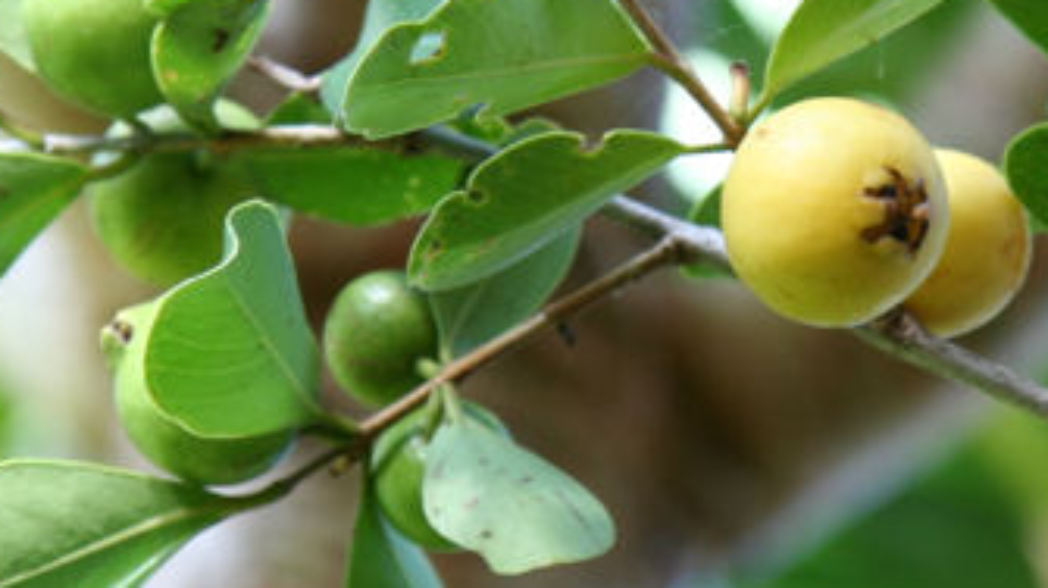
How wide must the gripper open to fit around the ripe yellow fruit at (833, 211)? Report lengths in metres. Leave out the unit. 0.029
Give the depth of the ripe yellow fruit at (833, 211) relative to the camera. Report lengths in metres. Leave out the unit. 0.326
